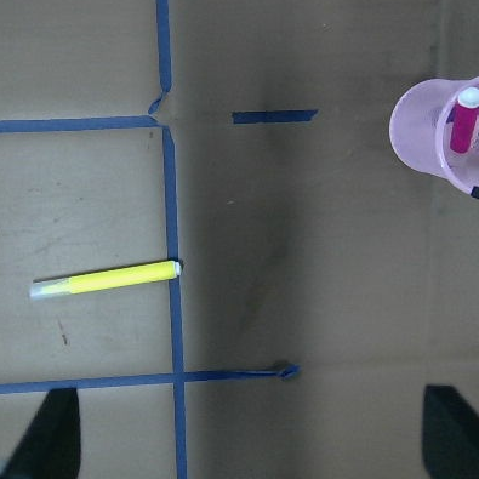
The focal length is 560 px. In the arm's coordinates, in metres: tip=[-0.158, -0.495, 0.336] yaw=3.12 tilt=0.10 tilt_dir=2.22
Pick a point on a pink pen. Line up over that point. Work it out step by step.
Pink pen: at (469, 97)
Spot straight below the gripper: (200, 186)
Error right in the image: about 0.179 m
Error up in the image: about 0.077 m
Image right, in the arm's axes = (cos(yaw), sin(yaw)) = (cos(3.12), sin(3.12)) = (-1.000, 0.022)
Image up, in the arm's axes = (-sin(yaw), cos(yaw)) = (-0.022, -1.000)
Move = error right * image right + error up * image up = 0.179 * (-1.000, 0.022) + 0.077 * (-0.022, -1.000) = (-0.181, -0.073) m
Target = tip + move = (-0.158, -0.495) + (-0.181, -0.073) = (-0.339, -0.568) m
Length of the move = sqrt((-0.181)^2 + (-0.073)^2) = 0.195 m
Lined up before moving (within 0.02 m)? 0.195 >= 0.02, so no
